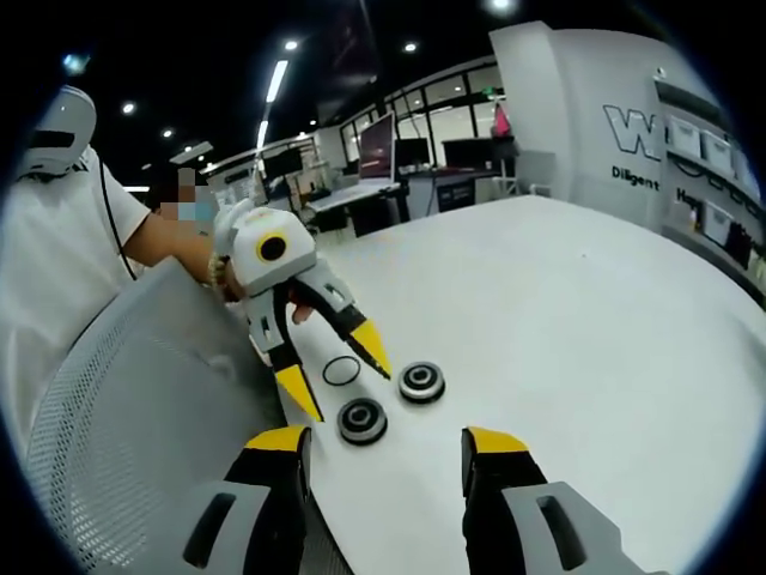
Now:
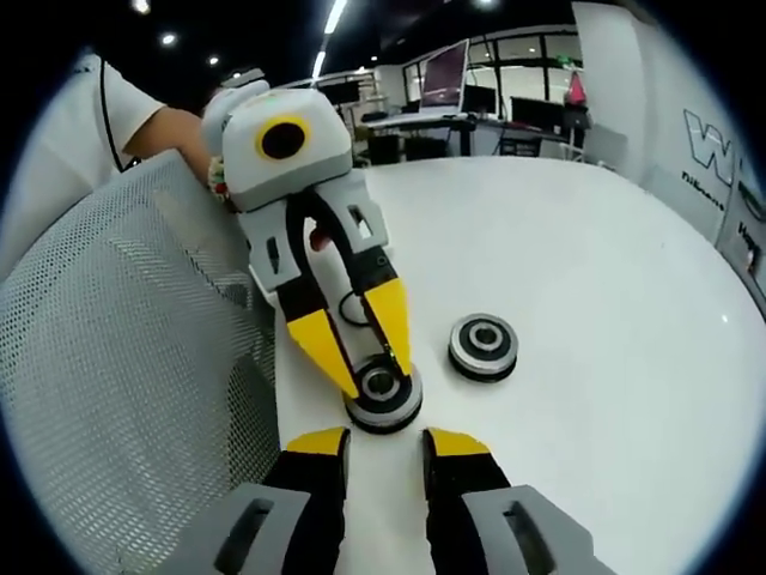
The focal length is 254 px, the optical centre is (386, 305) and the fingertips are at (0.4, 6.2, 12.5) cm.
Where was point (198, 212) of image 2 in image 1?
[197, 306]
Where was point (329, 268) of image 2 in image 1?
[304, 339]
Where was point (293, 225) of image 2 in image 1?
[278, 307]
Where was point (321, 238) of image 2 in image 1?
[304, 310]
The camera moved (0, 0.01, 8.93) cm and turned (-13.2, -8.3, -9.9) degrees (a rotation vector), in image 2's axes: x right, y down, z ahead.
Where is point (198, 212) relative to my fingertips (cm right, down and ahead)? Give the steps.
Same point in image 1: (197, 306)
Lens distortion: too large to triangulate
Depth ≈ 18.4 cm
Right of the camera ≈ -18.2 cm
Down from the camera ≈ -9.0 cm
Offset = (right, down, depth) - fingertips = (-18.2, -9.0, 18.4) - (0.4, 6.2, 12.5) = (-18.6, -15.2, 5.9) cm
Would closing now pinch that exact spot? no
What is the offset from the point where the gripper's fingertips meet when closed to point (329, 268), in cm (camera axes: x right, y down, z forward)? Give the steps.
Same point in image 1: (304, 339)
Lens distortion: too large to triangulate
Depth ≈ 23.8 cm
Right of the camera = (x - centre x) * depth / focal length = (329 - 386) * 23.8 / 254 = -5.3 cm
Down from the camera = (y - centre y) * depth / focal length = (268 - 305) * 23.8 / 254 = -3.5 cm
Offset = (right, down, depth) - fingertips = (-5.3, -3.5, 23.8) - (0.4, 6.2, 12.5) = (-5.7, -9.7, 11.3) cm
Would closing now pinch that exact spot? no
